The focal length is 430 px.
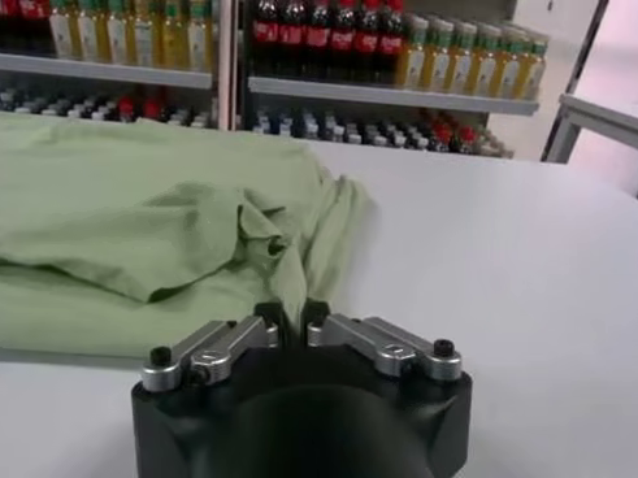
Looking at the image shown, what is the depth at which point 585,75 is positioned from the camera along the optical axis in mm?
2047

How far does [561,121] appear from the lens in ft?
4.04

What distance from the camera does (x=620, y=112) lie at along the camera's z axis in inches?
39.28

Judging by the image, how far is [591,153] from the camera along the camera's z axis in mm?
2268

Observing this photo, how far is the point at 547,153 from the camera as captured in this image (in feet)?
4.27

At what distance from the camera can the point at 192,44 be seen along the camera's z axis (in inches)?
43.63

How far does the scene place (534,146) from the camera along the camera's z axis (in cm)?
152.0

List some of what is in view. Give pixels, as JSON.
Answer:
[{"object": "cloth", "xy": [103, 221]}]

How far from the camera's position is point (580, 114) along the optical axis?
1.17 m
